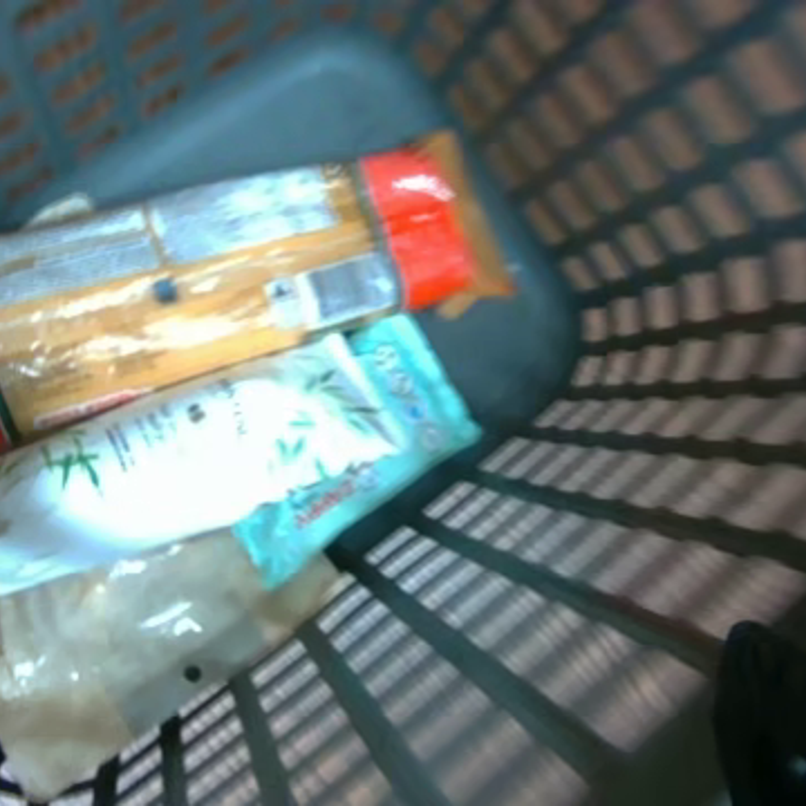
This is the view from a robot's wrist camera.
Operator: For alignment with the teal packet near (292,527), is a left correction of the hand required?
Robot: Yes
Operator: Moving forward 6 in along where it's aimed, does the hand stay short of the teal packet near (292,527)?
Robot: Yes
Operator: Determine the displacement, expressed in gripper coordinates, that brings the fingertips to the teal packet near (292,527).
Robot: 0.6 in to the left, then 5.0 in down, then 8.2 in forward
